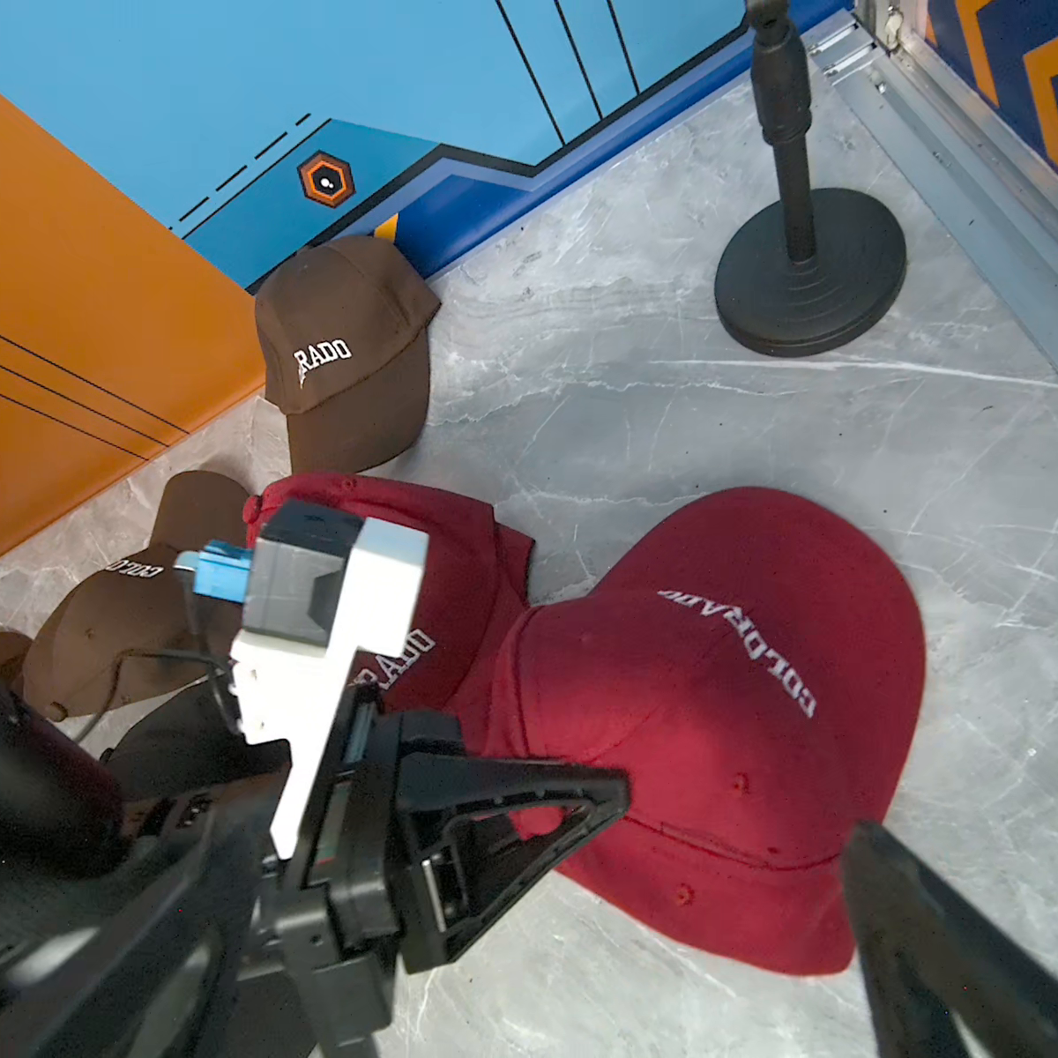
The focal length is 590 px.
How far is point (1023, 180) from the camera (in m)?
0.394
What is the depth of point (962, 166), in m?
0.393
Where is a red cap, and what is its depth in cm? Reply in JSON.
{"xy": [733, 670], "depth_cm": 23.1}
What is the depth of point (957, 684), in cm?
28.6
